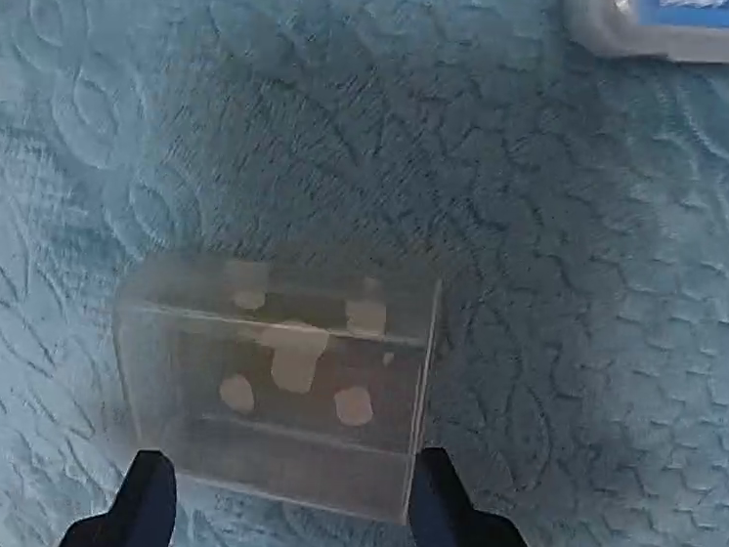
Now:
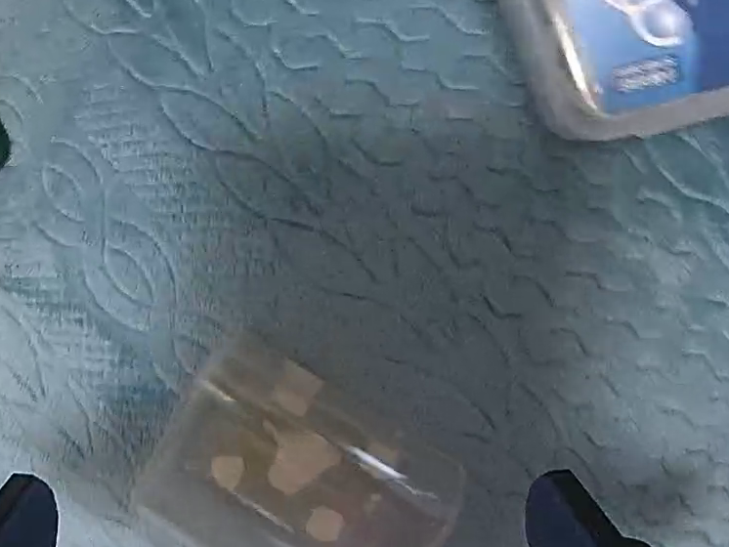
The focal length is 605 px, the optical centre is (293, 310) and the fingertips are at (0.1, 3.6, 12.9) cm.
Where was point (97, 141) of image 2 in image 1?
out of view
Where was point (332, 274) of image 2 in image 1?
[309, 143]
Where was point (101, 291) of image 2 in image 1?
[65, 123]
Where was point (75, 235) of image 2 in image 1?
[51, 62]
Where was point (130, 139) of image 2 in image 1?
out of view
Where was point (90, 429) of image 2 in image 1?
[28, 269]
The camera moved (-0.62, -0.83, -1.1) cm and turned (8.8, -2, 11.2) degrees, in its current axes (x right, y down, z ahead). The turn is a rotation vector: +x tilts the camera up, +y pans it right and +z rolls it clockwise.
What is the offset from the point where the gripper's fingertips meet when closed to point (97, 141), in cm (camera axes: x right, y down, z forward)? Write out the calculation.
In image 1: out of view, so can't triangulate
Depth by eye ≈ 14.2 cm
Right of the camera ≈ -4.9 cm
Down from the camera ≈ -4.3 cm
Offset = (right, down, depth) - fingertips = (-4.9, -4.3, 14.2) - (0.1, 3.6, 12.9) = (-5.0, -7.9, 1.3) cm
Between the fingers? no
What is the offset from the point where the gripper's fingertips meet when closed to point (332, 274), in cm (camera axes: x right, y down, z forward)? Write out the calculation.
In image 1: (309, 143)
Lens distortion: too large to triangulate
Depth by eye ≈ 13.5 cm
Right of the camera = (x - centre x) · depth / focal length = (332 - 293) · 13.5 / 605 = 0.9 cm
Down from the camera = (y - centre y) · depth / focal length = (274 - 310) · 13.5 / 605 = -0.8 cm
Offset = (right, down, depth) - fingertips = (0.9, -0.8, 13.5) - (0.1, 3.6, 12.9) = (0.8, -4.4, 0.6) cm
Between the fingers? no
